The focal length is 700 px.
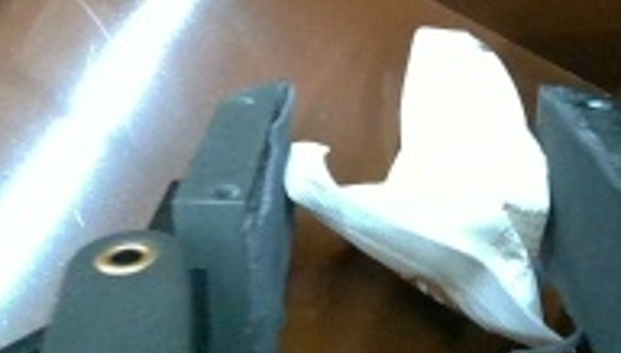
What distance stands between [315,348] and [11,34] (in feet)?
0.239

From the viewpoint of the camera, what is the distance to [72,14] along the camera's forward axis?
120 mm

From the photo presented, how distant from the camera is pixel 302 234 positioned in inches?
4.71

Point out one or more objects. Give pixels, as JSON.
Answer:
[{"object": "crumpled white paper scrap", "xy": [444, 186]}]

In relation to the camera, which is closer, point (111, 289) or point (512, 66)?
point (111, 289)

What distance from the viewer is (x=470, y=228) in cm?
8.5

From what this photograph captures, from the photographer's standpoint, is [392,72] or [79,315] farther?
[392,72]

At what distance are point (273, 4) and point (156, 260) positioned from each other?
0.069 m

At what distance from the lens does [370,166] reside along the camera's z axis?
12.2cm

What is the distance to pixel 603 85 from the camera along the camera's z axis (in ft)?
0.405

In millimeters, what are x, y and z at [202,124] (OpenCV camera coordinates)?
(-18, -9, 120)

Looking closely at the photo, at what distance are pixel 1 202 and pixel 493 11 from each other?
3.46 inches

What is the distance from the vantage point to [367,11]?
4.90 inches

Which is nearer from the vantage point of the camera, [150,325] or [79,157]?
[150,325]

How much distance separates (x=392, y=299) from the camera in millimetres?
120

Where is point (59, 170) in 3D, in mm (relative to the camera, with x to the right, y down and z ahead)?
(-41, -1, 118)

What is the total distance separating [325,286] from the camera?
0.119 m
